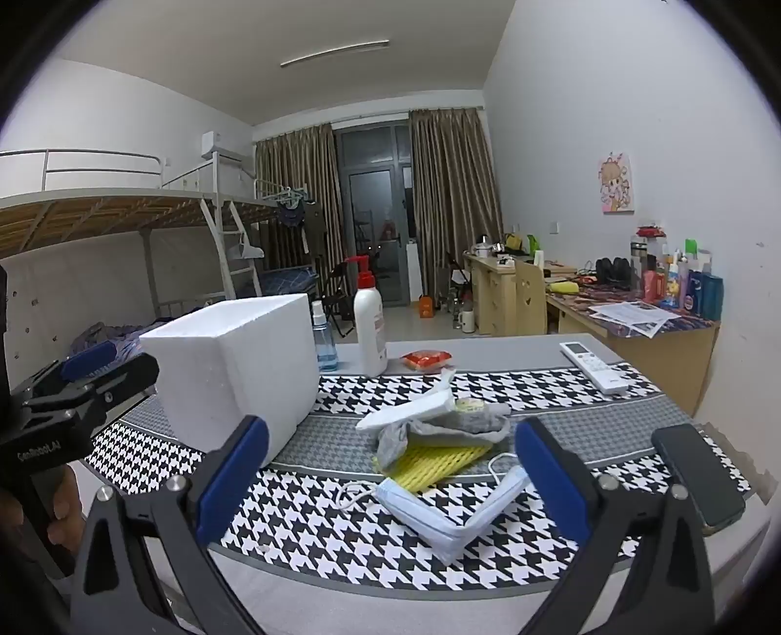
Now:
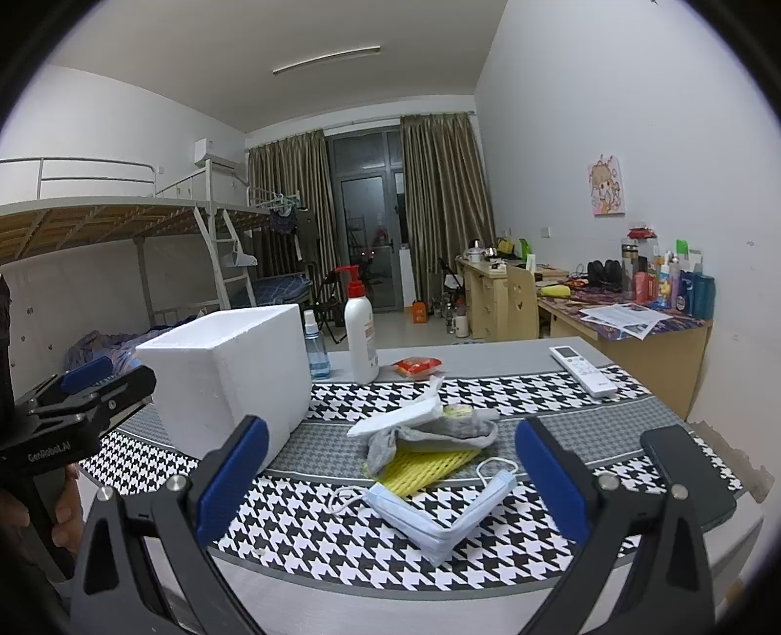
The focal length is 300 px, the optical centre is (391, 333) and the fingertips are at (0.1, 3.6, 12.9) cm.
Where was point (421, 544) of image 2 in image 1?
[432, 542]
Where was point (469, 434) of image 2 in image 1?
[481, 429]
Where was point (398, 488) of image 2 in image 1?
[408, 483]
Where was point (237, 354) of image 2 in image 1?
[244, 344]
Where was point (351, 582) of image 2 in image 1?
[359, 581]
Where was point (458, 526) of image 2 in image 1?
[471, 523]
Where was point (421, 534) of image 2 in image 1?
[432, 531]
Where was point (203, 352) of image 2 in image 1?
[209, 341]
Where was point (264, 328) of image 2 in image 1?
[272, 317]
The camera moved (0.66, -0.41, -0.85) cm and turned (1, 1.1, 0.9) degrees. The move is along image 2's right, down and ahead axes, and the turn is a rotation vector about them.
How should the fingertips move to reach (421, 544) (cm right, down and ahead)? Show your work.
Match in image 1: (432, 542)
Lens distortion: too large to triangulate
Estimated depth ≈ 18.2 cm
Right of the camera ≈ 2.3 cm
Down from the camera ≈ 15.7 cm
Offset = (right, down, depth) − fingertips = (2.3, 15.7, 18.2) − (0.1, 3.6, 12.9) = (2.2, 12.1, 5.3) cm
Between the fingers? no
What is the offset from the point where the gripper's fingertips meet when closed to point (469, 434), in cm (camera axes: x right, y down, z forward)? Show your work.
Match in image 1: (481, 429)
Lens distortion: small
Corrected for the turn = (481, 429) rotated by (-1, -1.1, -0.9) degrees = (477, 433)
Shift in x = 477 − 469 = 8 px, too small to triangulate
Estimated depth ≈ 31.1 cm
Right of the camera ≈ 8.7 cm
Down from the camera ≈ 11.2 cm
Offset = (right, down, depth) − fingertips = (8.7, 11.2, 31.1) − (0.1, 3.6, 12.9) = (8.6, 7.6, 18.2) cm
Between the fingers? no
